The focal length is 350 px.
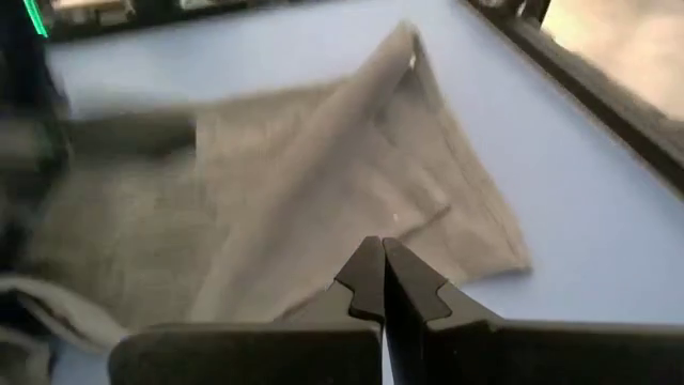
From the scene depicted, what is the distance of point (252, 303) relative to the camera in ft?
0.706

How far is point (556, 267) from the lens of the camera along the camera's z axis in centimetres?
21.3

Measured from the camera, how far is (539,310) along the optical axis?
200mm

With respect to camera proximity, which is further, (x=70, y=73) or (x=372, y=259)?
(x=70, y=73)

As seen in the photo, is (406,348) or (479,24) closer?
(406,348)

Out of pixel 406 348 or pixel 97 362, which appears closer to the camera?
pixel 406 348

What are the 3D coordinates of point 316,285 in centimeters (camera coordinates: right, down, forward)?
(-1.8, 5.9, 22.4)

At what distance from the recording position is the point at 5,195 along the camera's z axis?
0.185 meters

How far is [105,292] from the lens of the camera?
0.217m

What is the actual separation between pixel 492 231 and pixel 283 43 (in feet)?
1.168

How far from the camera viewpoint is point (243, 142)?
1.006 ft

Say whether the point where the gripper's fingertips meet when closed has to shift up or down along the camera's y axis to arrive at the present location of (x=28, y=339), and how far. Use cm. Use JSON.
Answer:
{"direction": "down", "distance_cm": 6.6}

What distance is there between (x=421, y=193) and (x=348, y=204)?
5.6 cm

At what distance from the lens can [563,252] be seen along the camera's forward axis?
0.223 meters

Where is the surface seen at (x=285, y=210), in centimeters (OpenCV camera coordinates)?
(-4.2, 1.1, 25.2)

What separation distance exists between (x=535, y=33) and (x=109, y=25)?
1.800 feet

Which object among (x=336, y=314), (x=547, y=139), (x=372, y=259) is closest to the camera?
(x=336, y=314)

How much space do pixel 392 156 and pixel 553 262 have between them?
140 mm

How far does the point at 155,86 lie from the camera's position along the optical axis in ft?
1.327

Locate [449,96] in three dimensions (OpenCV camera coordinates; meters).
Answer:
(0.105, -0.098, 0.343)

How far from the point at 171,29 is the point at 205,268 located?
420mm

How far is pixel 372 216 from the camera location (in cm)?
25.7

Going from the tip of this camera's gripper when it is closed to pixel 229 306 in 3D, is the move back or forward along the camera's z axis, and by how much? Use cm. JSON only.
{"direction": "forward", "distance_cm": 10.2}

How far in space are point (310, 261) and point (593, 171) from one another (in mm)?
226

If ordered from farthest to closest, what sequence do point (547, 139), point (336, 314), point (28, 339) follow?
point (547, 139)
point (28, 339)
point (336, 314)

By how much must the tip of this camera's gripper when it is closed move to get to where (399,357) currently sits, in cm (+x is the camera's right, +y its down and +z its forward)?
(0.2, 1.9, -3.0)

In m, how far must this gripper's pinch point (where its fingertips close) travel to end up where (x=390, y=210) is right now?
0.151
